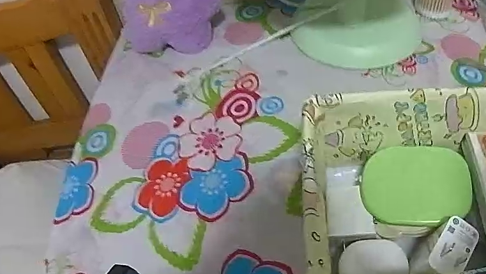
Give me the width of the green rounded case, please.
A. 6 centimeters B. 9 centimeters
B.
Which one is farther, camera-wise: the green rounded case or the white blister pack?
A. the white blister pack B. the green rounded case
B.
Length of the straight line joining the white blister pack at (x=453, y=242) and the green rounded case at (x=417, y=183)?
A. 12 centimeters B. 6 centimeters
B.
